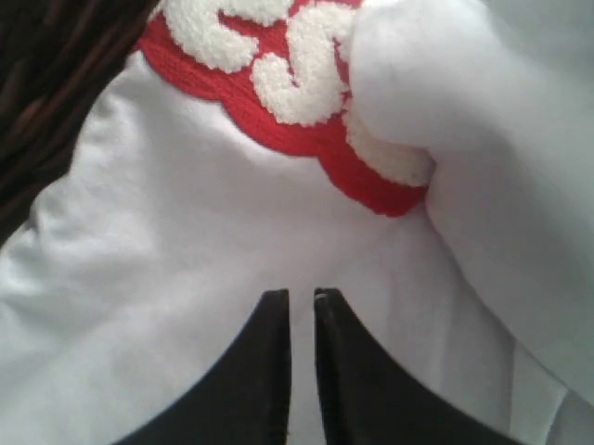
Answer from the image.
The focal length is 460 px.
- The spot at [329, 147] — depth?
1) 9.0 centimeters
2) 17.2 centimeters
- 2) 17.2 centimeters
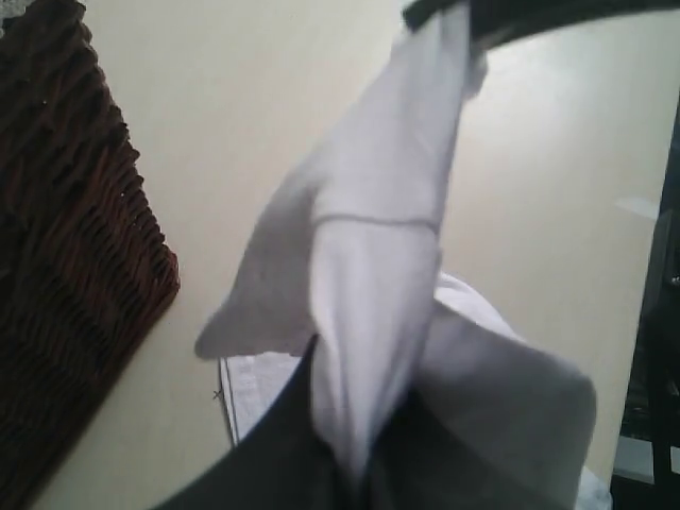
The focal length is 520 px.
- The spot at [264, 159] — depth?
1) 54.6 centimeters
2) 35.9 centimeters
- 1) 54.6 centimeters
